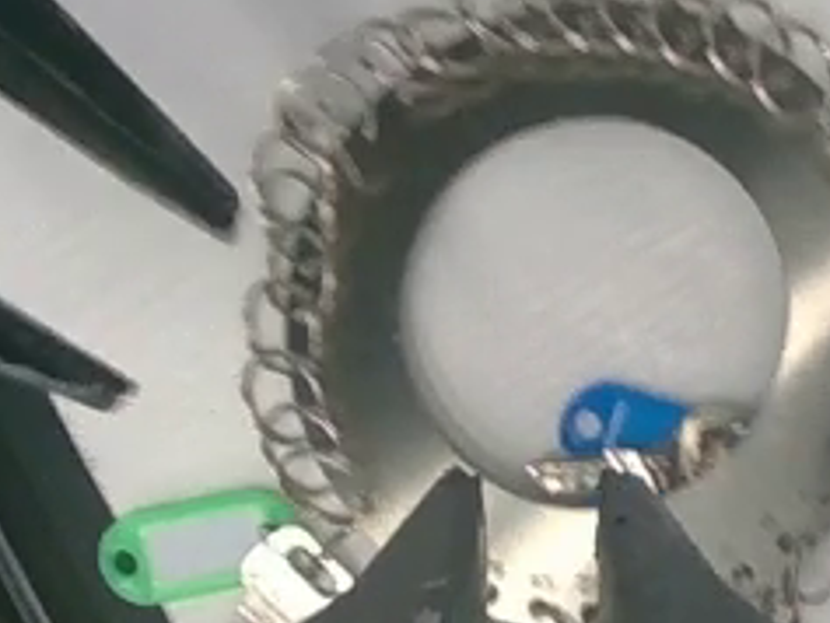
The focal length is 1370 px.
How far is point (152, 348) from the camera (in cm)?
31.9
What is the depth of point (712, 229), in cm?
29.9
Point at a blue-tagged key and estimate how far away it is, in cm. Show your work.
Pixel: (611, 418)
Opposite edges: (562, 420), (681, 420)
Size in pixels = 681 - 562 = 119 px
Real size ≈ 2.6 cm
Distance from the camera = focal length × real size / size in pixels = 1370 × 2.6 / 119 = 29.9 cm
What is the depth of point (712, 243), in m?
0.299
